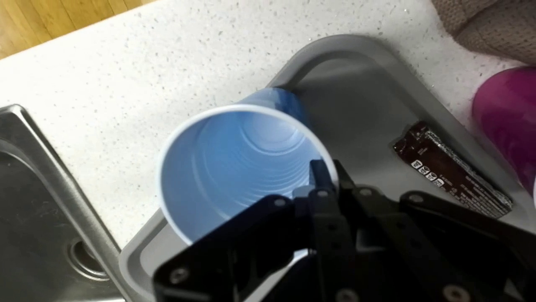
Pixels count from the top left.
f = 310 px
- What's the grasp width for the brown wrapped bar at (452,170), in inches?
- Maybe 1.2 in.
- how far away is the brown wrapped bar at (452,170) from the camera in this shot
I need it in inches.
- Looks like 10.4 in.
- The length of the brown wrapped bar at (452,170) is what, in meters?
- It's 0.118 m long.
